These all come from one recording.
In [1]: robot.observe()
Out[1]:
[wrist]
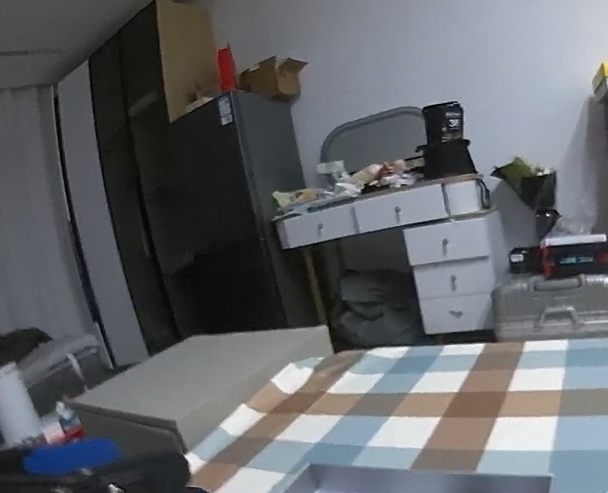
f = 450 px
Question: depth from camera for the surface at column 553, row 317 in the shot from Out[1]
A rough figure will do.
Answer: 4 ft

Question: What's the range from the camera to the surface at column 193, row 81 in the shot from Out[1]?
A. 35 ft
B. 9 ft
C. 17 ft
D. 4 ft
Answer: B.

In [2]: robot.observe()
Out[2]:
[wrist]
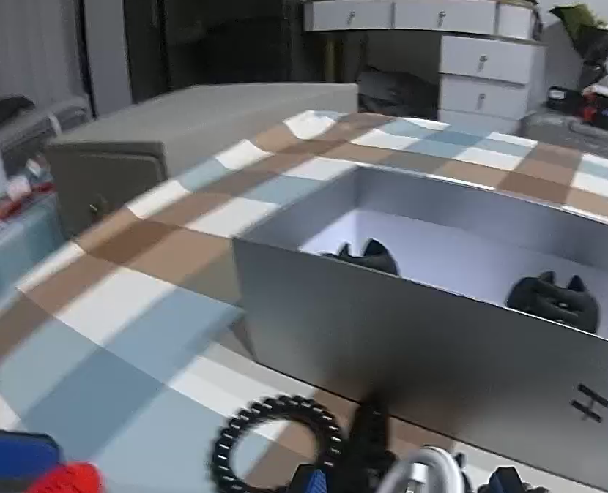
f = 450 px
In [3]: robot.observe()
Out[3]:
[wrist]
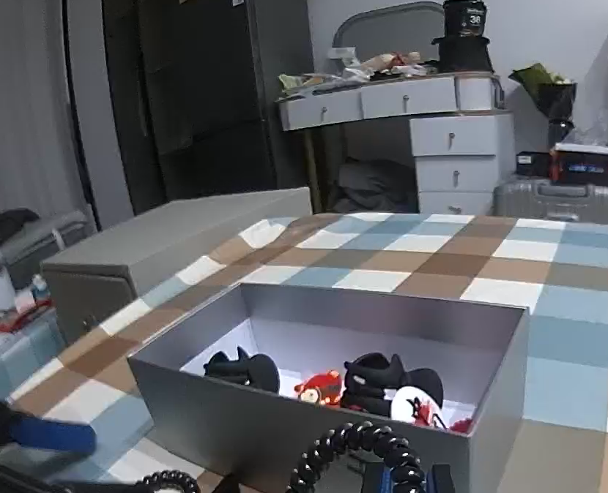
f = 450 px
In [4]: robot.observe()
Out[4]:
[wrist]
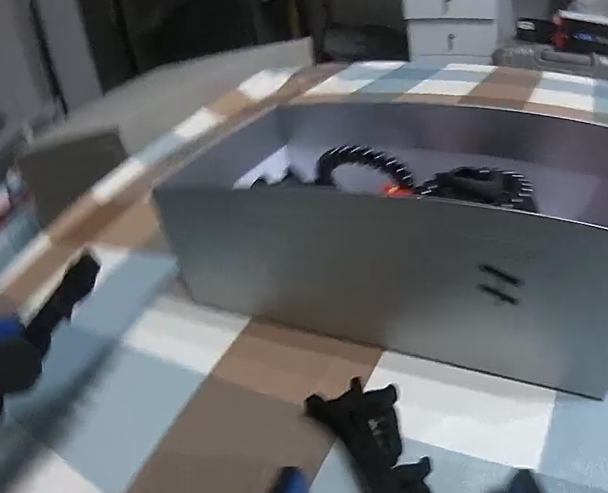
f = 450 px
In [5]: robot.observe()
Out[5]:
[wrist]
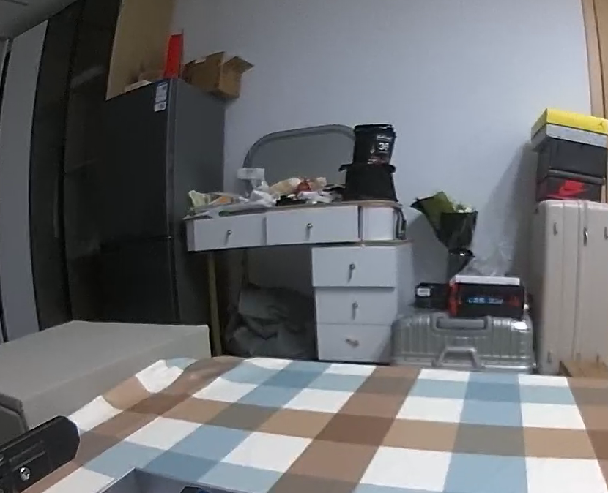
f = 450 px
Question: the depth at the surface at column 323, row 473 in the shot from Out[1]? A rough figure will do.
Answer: 1 ft

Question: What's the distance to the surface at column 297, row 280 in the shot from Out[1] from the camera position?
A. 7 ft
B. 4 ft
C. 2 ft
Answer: A.

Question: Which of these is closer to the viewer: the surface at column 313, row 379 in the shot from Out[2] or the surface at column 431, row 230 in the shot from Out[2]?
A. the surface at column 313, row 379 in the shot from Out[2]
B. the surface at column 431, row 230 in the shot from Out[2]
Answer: A.

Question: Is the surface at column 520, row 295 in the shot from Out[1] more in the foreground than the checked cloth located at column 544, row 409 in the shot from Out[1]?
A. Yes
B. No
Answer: B.

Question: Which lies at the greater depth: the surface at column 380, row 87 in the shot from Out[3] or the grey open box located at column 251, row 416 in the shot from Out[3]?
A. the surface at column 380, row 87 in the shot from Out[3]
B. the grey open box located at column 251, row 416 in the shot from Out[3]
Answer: A.

